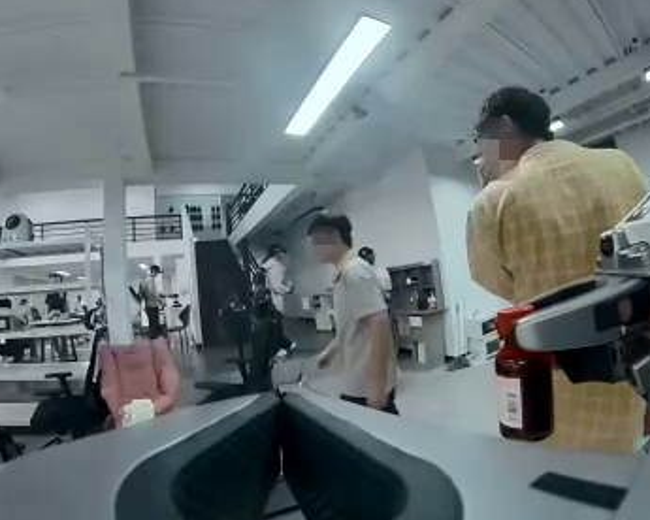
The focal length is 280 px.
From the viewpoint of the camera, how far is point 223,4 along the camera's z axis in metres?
1.249

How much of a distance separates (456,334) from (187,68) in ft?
12.610

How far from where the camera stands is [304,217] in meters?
5.104

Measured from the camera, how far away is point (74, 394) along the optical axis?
1619mm

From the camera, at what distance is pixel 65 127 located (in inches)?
70.58

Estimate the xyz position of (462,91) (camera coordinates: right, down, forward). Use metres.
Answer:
(1.405, -1.632, 2.496)

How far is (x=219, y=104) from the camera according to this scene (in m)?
2.190

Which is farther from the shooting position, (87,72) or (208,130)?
(208,130)

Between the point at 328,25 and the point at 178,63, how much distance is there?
1087mm

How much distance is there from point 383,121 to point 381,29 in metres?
1.739

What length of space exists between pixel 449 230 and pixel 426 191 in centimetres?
56.5

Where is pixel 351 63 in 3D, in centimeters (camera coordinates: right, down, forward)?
(19.0, -116.0, 149.5)

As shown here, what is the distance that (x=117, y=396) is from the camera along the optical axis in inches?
68.85

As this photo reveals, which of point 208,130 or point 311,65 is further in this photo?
point 208,130

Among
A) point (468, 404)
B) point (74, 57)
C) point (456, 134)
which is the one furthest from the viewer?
point (456, 134)

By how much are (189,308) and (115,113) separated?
10.993 ft

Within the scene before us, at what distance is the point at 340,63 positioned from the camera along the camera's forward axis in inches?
58.54

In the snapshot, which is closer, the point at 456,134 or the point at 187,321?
the point at 456,134

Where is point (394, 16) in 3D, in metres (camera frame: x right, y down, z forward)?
(0.529, -1.620, 1.564)

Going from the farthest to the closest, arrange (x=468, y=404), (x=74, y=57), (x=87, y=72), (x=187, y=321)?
(x=187, y=321) > (x=468, y=404) > (x=87, y=72) > (x=74, y=57)

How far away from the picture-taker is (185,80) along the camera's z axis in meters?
1.504

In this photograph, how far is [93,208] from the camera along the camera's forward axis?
18.444 feet

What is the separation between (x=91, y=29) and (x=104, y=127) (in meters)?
1.166
